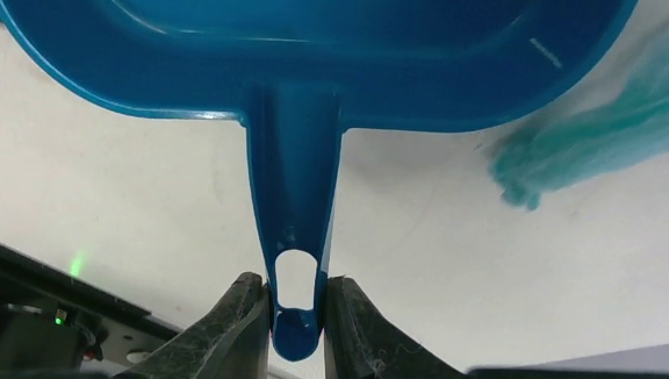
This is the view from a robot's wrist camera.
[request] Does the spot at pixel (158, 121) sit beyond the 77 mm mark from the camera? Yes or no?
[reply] Yes.
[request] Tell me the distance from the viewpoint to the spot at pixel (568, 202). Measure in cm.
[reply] The distance between the lens and the spot at pixel (568, 202) is 20.0 cm.
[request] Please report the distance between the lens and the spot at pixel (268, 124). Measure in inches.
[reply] The z-distance from the camera to the spot at pixel (268, 124) is 4.5 in.
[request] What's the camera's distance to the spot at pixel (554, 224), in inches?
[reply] From where the picture was taken, the spot at pixel (554, 224) is about 8.3 in away.
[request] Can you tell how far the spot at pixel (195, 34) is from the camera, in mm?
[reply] The spot at pixel (195, 34) has a depth from the camera of 121 mm.
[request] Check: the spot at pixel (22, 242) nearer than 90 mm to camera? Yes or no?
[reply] No.
